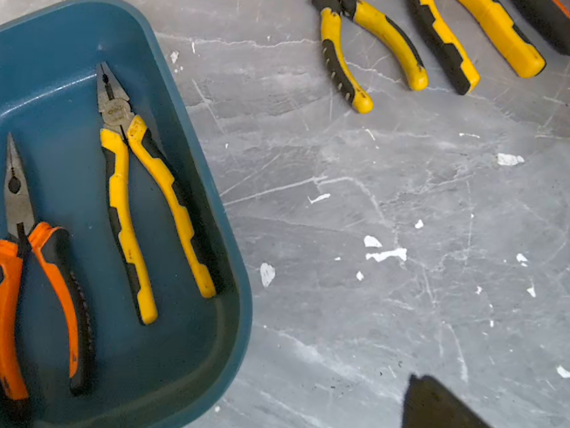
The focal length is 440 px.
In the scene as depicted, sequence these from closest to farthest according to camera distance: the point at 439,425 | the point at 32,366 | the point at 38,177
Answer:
1. the point at 439,425
2. the point at 32,366
3. the point at 38,177

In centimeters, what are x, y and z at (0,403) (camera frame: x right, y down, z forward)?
(-15.9, 10.0, 22.9)

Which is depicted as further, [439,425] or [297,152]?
[297,152]

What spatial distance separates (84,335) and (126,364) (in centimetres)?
2.9

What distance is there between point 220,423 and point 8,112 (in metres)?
0.247

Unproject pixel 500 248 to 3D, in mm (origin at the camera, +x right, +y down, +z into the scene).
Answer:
(120, 15, 295)

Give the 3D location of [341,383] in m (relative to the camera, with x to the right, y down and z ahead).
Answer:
(0.026, 0.084, 0.265)

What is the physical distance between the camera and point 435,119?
1.040 feet

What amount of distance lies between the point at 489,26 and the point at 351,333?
0.222m

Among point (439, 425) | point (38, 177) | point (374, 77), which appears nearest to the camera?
point (439, 425)

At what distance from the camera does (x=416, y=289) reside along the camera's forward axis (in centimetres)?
28.3

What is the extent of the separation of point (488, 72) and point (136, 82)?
246 millimetres

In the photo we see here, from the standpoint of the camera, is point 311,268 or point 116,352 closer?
point 116,352

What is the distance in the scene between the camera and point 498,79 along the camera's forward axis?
0.329 metres

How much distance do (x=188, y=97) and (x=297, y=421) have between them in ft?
0.673

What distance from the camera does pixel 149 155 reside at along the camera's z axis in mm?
277

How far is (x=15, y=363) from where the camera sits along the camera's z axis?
23.6cm

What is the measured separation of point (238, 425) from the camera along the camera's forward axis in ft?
0.831

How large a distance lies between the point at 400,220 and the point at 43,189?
237 mm

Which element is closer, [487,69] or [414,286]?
[414,286]

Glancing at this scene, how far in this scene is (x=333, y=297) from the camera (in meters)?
0.278

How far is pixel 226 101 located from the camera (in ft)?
1.019

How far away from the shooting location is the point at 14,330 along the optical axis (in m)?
0.244
